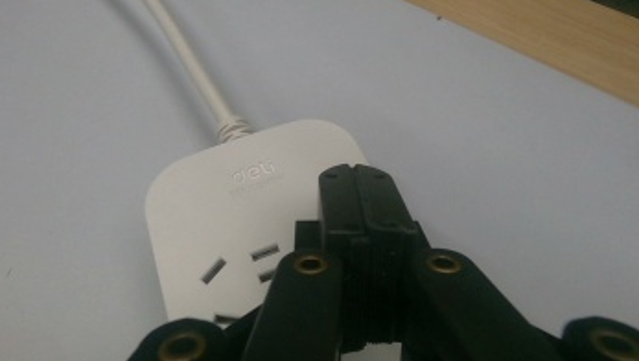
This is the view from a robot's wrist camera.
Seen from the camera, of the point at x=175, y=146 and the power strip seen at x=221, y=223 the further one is the point at x=175, y=146.
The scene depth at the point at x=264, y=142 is 13 cm.
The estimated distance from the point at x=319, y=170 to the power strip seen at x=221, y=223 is 3 cm.
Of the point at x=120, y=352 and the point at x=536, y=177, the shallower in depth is the point at x=120, y=352.
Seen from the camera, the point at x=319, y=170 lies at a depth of 12 cm.
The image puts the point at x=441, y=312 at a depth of 6 cm.
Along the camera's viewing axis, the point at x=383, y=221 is 8 cm out.
